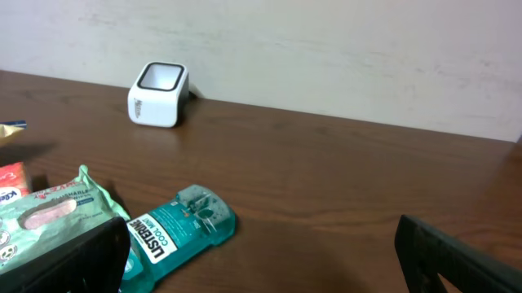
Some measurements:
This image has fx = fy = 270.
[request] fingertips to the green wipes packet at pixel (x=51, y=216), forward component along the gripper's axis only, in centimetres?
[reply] 12.4
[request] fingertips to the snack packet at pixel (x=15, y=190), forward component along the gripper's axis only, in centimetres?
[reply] 15.6
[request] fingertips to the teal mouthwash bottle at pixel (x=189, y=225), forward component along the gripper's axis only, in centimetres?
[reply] 13.4
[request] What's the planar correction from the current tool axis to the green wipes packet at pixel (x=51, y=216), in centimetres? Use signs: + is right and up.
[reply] -19.6, -9.3
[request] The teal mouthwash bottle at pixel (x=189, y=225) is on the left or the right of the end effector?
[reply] left
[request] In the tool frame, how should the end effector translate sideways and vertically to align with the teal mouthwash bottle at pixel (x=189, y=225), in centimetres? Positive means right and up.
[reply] -7.0, -11.0
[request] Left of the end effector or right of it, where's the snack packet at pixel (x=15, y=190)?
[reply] left
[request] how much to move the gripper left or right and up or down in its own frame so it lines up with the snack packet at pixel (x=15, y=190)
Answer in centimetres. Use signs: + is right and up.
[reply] -25.6, -8.5
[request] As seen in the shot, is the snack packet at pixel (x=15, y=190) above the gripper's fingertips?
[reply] yes
